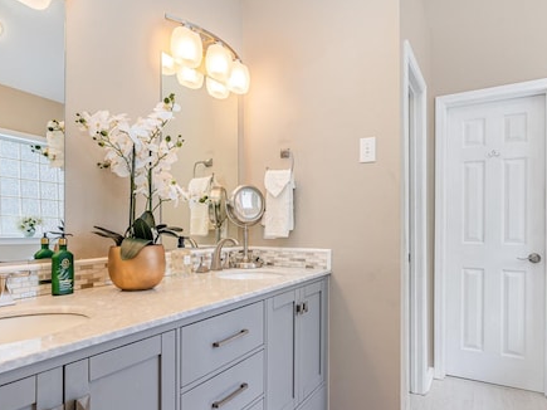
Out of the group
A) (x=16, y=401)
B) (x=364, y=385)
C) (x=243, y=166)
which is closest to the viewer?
(x=16, y=401)

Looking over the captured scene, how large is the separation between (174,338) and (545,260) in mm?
2430

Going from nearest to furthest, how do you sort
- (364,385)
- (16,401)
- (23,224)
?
(16,401), (23,224), (364,385)

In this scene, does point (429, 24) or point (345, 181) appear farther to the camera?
point (429, 24)

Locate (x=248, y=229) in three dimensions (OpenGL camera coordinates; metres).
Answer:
(-0.15, -0.15, -2.08)

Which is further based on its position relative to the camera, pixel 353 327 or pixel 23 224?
pixel 353 327

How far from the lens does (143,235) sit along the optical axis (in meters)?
1.26

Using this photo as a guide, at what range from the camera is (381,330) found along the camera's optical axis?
1661mm

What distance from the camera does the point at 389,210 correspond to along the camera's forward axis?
5.48 feet

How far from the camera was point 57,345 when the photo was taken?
650 mm

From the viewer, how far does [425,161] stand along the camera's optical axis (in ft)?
7.92

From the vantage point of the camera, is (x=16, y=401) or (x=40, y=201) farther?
(x=40, y=201)

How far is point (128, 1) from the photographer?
153 cm

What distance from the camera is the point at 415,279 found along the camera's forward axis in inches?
90.1

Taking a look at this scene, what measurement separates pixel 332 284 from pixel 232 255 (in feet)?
1.92

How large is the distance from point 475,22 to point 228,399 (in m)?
2.75

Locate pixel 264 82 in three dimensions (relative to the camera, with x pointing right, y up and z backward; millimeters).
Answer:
(-54, 693, -2088)

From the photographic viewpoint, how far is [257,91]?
83.0 inches

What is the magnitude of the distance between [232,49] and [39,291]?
63.7 inches

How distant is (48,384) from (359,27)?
186 cm

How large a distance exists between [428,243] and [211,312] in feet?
6.51

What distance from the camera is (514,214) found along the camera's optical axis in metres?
2.43

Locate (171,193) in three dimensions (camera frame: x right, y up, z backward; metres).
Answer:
(-0.40, 0.04, -1.39)
